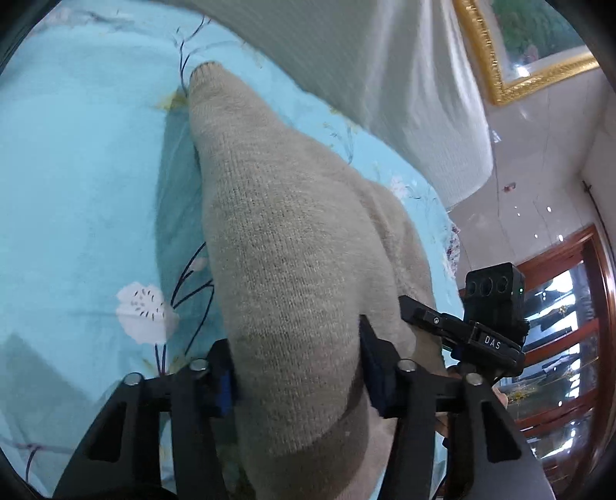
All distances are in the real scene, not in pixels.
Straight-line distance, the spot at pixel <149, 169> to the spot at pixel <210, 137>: 2.0 inches.
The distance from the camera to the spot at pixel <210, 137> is 4.4 inches.
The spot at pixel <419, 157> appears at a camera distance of 19.1 inches.
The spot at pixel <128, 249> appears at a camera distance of 4.1 inches.
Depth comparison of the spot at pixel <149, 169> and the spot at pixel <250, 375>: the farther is the spot at pixel <149, 169>.
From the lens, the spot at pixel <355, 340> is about 3.6 inches away.
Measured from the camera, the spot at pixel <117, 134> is 4.2 inches away.
